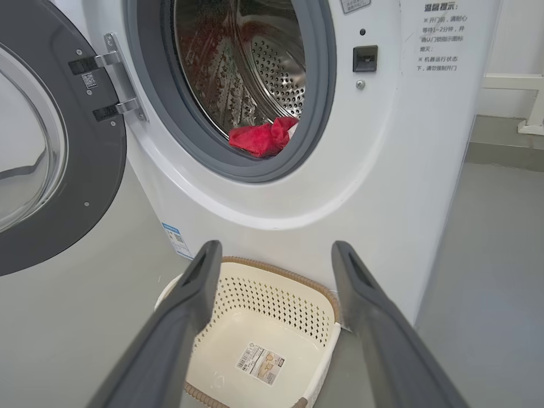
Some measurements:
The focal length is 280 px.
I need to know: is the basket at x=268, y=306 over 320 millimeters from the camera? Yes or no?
Yes
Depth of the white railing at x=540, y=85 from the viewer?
~821 millimeters
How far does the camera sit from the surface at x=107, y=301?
~668 millimeters
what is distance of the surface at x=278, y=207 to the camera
~428 millimeters
